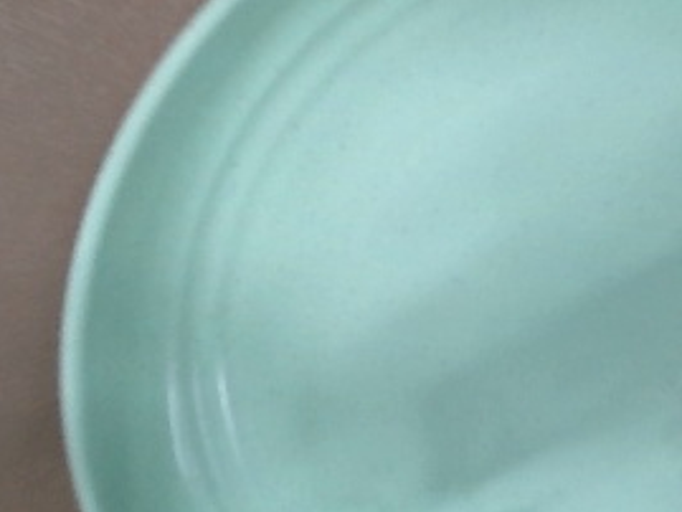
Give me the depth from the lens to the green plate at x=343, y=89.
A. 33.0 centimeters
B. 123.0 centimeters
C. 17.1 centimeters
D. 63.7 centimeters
C
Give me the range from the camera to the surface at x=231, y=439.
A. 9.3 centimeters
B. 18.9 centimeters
B
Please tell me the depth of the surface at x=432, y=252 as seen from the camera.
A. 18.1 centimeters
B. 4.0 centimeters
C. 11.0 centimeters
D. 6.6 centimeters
A
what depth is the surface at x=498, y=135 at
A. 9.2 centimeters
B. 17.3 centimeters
B
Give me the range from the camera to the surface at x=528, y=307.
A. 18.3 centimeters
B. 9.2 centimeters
A
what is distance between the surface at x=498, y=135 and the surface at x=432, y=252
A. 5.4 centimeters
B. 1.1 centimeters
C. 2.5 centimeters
C
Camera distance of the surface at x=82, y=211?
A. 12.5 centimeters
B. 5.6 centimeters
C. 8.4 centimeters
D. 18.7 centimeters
D
